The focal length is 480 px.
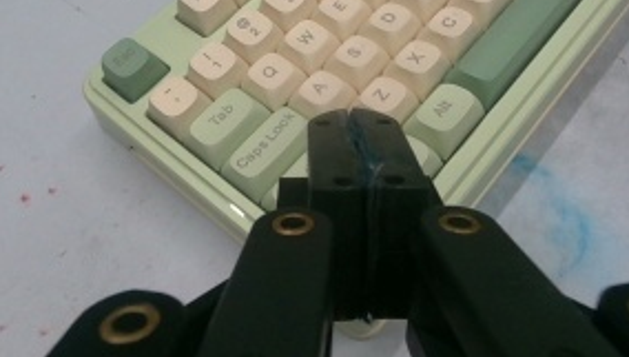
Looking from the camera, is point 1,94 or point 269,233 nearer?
point 269,233

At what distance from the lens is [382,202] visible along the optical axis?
0.085 m

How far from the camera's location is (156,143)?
0.552 feet

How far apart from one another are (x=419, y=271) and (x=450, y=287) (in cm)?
1.5

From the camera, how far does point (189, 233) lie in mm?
179

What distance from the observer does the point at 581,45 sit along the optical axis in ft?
0.536

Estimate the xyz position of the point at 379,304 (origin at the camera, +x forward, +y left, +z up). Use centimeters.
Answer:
(8.9, -1.2, -2.4)

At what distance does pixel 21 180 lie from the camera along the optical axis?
0.677 feet

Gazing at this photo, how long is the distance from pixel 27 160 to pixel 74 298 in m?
0.074

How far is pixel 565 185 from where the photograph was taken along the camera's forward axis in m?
0.160

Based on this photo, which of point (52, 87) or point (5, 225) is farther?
point (52, 87)

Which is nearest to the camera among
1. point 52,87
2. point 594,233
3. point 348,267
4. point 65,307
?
point 348,267

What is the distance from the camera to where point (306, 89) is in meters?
0.162

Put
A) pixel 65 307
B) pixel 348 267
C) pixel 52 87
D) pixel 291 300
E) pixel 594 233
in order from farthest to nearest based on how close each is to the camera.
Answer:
pixel 52 87
pixel 65 307
pixel 594 233
pixel 348 267
pixel 291 300

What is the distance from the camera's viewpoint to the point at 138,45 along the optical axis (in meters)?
0.176

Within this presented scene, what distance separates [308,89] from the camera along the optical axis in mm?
162

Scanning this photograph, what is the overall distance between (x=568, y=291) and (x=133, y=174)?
0.164 meters

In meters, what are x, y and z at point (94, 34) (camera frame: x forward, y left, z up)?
(0.245, 0.111, 0.073)

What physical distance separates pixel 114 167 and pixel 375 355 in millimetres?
130

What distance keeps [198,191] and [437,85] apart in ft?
0.286

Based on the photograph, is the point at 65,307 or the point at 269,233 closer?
the point at 269,233

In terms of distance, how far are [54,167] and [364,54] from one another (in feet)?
0.460

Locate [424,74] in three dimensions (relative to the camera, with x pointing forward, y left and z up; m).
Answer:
(0.157, -0.036, 0.034)
